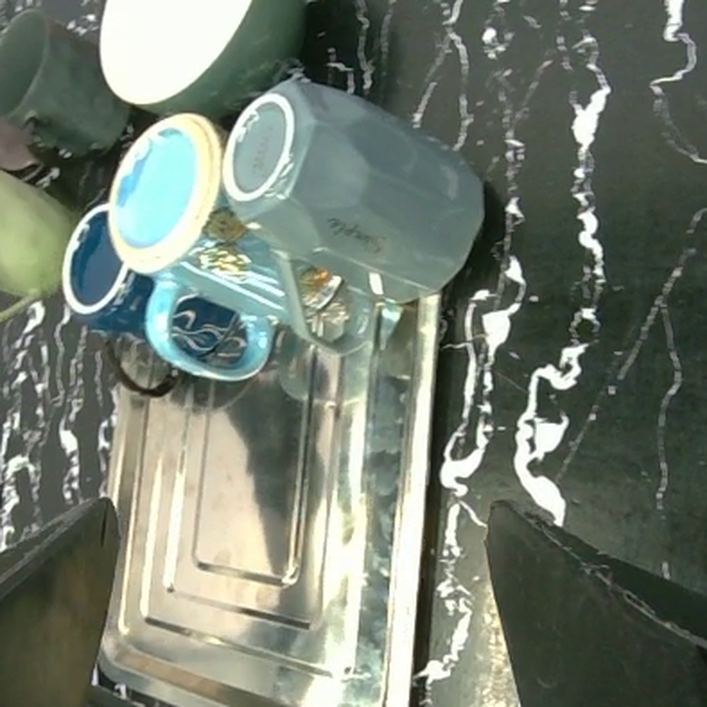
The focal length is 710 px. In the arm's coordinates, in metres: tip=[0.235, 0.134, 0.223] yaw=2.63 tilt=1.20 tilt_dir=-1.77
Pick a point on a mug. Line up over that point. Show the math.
Mug: at (340, 183)
Where the gripper would land: (602, 541)
Offset right in the picture ≈ -0.062 m
Offset up in the picture ≈ 0.147 m
Picture right, in the arm's axes = (cos(yaw), sin(yaw)) = (cos(2.63), sin(2.63)) = (-0.872, 0.490)
Picture up, in the arm's axes = (-sin(yaw), cos(yaw)) = (-0.490, -0.872)
Move = offset right · picture right + offset up · picture up = -0.062 · (-0.872, 0.490) + 0.147 · (-0.490, -0.872) = (-0.018, -0.159) m
New position = tip + move = (0.235, 0.134) + (-0.018, -0.159) = (0.217, -0.025) m
Length of the move = √((-0.018)² + (-0.159)²) = 0.160 m
Already lined up (within 0.02 m)? 0.160 ≥ 0.02, so no
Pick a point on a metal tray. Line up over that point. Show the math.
Metal tray: at (268, 494)
Where the gripper would land: (602, 541)
Offset right in the picture ≈ -0.194 m
Offset up in the picture ≈ 0.035 m
Picture right, in the arm's axes = (cos(yaw), sin(yaw)) = (cos(2.63), sin(2.63)) = (-0.872, 0.490)
Picture up, in the arm's axes = (-sin(yaw), cos(yaw)) = (-0.490, -0.872)
Move = offset right · picture right + offset up · picture up = -0.194 · (-0.872, 0.490) + 0.035 · (-0.490, -0.872) = (0.152, -0.126) m
New position = tip + move = (0.235, 0.134) + (0.152, -0.126) = (0.387, 0.008) m
Length of the move = √(0.152² + (-0.126)²) = 0.197 m
Already lined up (within 0.02 m)? 0.197 ≥ 0.02, so no
